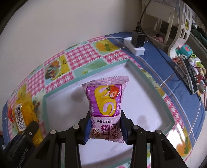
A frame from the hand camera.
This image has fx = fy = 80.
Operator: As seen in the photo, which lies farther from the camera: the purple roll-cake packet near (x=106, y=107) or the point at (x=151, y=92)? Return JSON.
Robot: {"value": "point at (x=151, y=92)"}
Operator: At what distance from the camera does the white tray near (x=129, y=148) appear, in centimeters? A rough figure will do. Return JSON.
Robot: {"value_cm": 14}
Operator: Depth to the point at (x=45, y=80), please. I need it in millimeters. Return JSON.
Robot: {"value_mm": 245}
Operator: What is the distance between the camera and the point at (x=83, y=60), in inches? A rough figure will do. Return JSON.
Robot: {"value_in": 11}
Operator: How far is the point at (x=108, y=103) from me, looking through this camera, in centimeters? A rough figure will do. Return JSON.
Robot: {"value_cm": 9}
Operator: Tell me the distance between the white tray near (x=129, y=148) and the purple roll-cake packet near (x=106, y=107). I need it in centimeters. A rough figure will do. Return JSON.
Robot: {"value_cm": 13}
